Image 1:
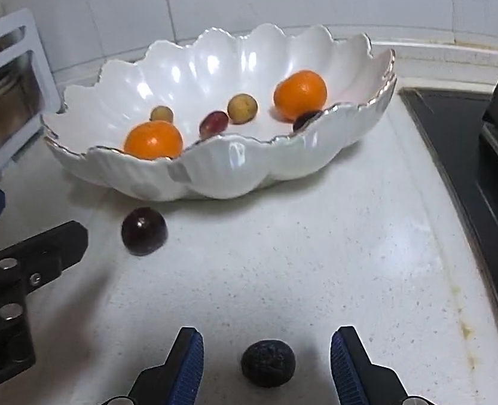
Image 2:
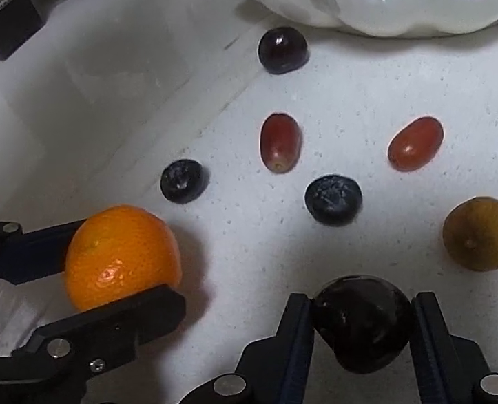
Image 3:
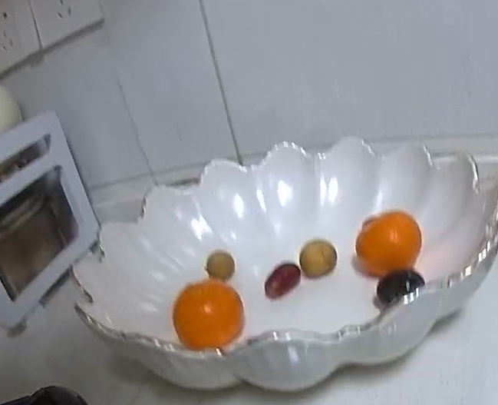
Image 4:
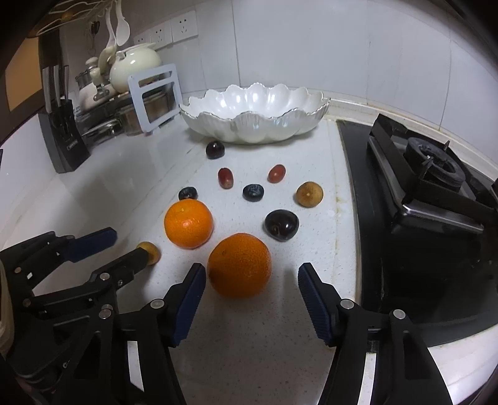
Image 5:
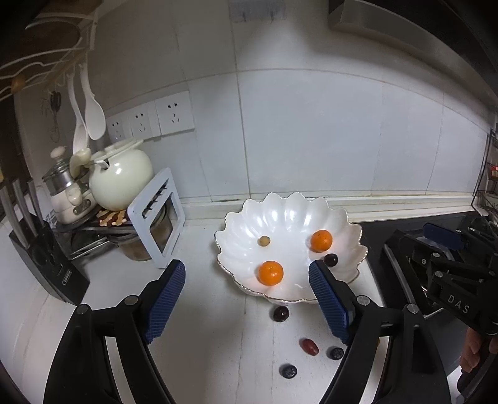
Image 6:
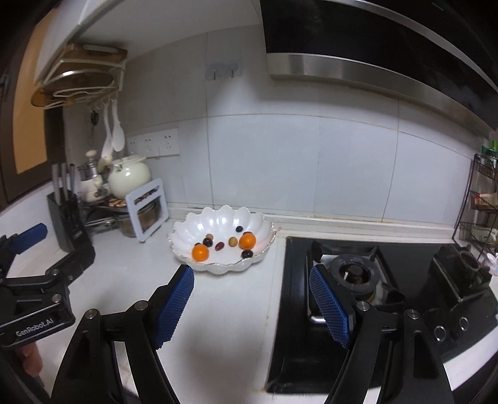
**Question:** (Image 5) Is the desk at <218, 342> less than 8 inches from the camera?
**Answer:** no

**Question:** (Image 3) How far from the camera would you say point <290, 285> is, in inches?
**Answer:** roughly 12.6 inches

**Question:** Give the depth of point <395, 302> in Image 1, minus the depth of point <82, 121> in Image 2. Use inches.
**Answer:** -4.9 inches

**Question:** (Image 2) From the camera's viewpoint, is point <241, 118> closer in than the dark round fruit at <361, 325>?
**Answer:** no

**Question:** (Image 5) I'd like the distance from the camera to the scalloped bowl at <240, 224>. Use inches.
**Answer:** roughly 16.2 inches

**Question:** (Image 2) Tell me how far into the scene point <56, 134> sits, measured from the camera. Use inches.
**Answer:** roughly 11.6 inches

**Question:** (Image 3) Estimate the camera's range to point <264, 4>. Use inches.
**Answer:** roughly 16.2 inches

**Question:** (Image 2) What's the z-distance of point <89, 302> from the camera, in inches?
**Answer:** roughly 5.3 inches

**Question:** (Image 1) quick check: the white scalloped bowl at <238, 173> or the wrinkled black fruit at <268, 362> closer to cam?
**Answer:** the wrinkled black fruit

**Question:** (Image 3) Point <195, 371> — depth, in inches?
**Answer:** roughly 8.2 inches

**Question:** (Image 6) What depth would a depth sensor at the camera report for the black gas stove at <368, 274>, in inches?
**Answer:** roughly 13.9 inches

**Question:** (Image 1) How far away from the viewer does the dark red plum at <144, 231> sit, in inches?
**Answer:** roughly 8.3 inches

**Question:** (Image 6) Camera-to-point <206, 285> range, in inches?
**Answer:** roughly 16.0 inches

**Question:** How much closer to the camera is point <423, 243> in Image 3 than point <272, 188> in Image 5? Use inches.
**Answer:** 5.8 inches

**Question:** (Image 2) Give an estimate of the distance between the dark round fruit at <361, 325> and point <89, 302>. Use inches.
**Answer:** roughly 3.5 inches

